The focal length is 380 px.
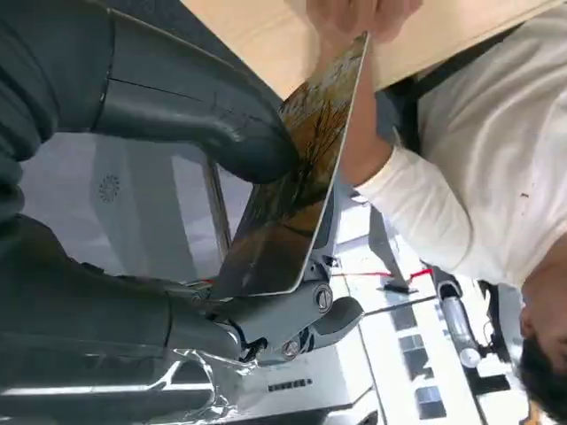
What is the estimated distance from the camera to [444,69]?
739mm

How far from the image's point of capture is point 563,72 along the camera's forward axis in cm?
66.3

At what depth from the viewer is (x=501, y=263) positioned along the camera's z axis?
0.69m

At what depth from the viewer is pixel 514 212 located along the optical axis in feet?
2.18

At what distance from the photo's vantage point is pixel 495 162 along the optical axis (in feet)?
2.21

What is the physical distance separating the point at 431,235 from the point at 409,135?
0.26 metres

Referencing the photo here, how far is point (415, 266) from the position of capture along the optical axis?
3.66m

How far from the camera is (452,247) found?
68.3 centimetres

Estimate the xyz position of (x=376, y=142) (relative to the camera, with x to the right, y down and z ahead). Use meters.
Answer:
(0.146, -0.110, 0.607)

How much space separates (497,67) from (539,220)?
28.6 centimetres

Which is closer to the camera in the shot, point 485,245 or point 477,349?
point 485,245

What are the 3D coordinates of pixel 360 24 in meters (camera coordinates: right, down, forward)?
(0.072, -0.176, 0.357)

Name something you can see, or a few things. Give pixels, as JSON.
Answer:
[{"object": "card", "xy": [299, 177]}]

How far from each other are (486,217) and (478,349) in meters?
1.28

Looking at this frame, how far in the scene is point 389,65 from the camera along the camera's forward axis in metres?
0.54

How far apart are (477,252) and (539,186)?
0.15 meters

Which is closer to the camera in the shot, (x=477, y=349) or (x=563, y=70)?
(x=563, y=70)
